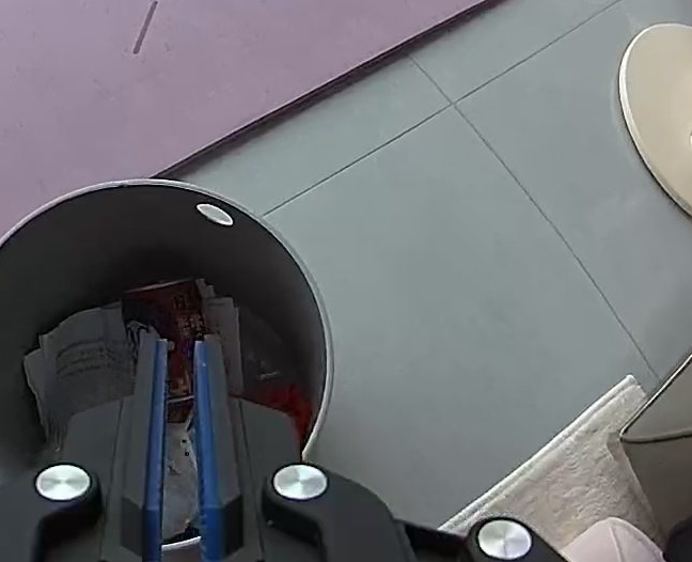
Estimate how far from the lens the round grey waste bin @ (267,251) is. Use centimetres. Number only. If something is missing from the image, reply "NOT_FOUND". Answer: 41.0
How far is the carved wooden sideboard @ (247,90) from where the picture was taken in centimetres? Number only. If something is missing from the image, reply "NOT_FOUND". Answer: NOT_FOUND
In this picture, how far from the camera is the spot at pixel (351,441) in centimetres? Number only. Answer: 63.5
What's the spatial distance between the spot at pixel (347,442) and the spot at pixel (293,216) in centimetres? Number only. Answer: 24.4
